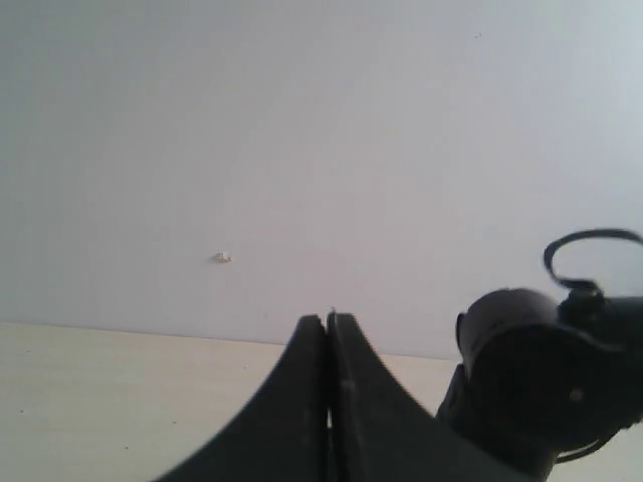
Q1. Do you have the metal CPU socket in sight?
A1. no

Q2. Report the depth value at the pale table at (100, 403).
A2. 534 mm

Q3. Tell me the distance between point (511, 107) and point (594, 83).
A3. 147 mm

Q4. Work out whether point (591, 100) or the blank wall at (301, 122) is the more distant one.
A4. point (591, 100)

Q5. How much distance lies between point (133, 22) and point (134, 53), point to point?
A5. 34 mm

